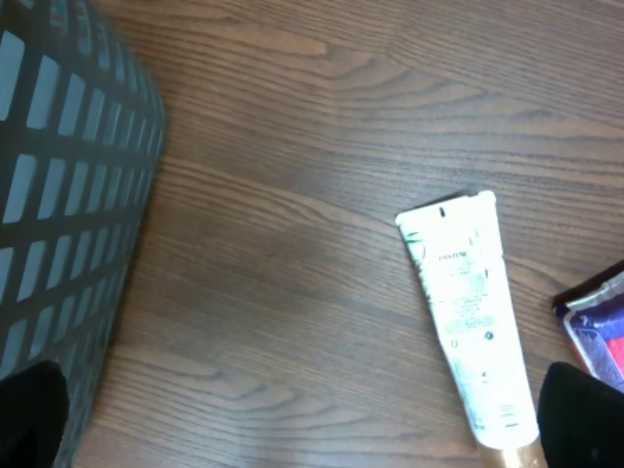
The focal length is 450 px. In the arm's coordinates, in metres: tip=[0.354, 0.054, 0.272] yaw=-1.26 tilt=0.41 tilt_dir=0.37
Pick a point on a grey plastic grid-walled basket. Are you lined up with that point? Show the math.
Grey plastic grid-walled basket: pixel (40, 178)
Going straight down, the gripper lands at: (304, 254)
Offset right in the image: about -0.102 m
Offset up in the image: about 0.049 m
Image right, in the arm's axes = (cos(yaw), sin(yaw)) = (cos(-1.26), sin(-1.26)) = (0.306, -0.952)
Image up, in the arm's axes = (-sin(yaw), cos(yaw)) = (0.952, 0.306)
Move = offset right * image right + offset up * image up = -0.102 * (0.306, -0.952) + 0.049 * (0.952, 0.306) = (0.015, 0.112) m
Goal = tip + move = (0.354, 0.054) + (0.015, 0.112) = (0.369, 0.166) m
Distance to move = sqrt(0.015^2 + 0.112^2) = 0.113 m
Lined up (within 0.02 m)? 0.113 >= 0.02, so no
